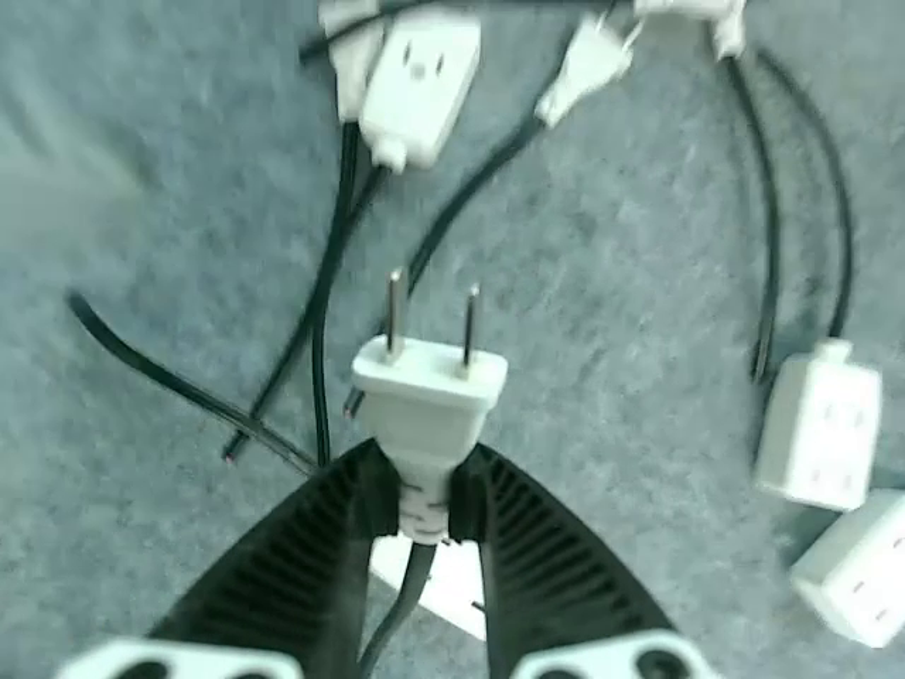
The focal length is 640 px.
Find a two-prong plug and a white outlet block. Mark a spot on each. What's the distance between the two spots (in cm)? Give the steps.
Two-prong plug: at (431, 392), depth ≈ 9.3 cm
White outlet block: at (846, 576), depth ≈ 20.8 cm
Gap in the image plane ≈ 14.5 cm
Depth gap = 20.8 - 9.3 = 11.5 cm
Distance = √(gap in the image plane² + depth gap²) = √(14.5² + 11.5²) = 18.5 cm
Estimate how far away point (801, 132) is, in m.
0.25
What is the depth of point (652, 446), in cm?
22.8
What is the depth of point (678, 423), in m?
0.23
